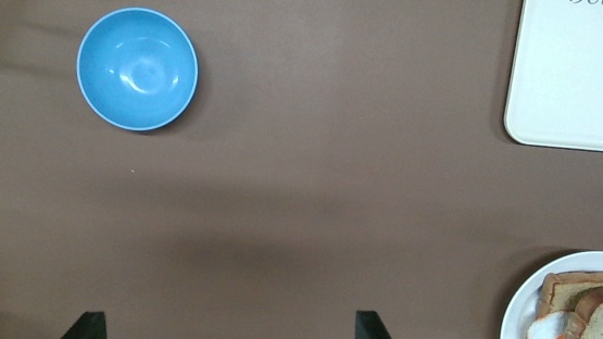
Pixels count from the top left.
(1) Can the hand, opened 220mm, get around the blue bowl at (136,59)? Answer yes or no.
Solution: yes
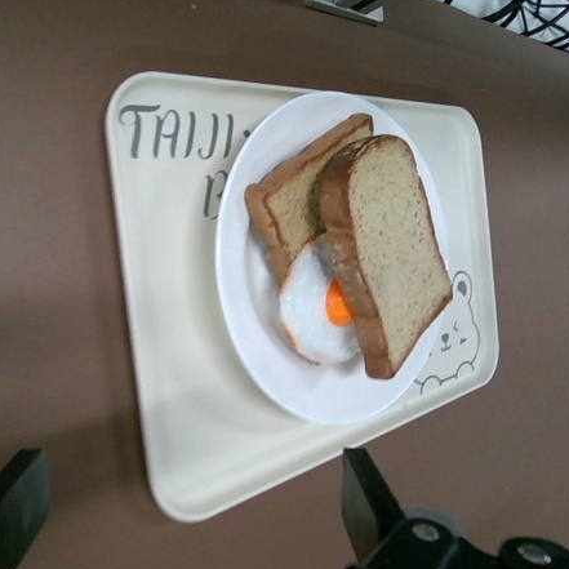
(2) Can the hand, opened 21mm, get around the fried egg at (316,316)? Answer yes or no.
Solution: no
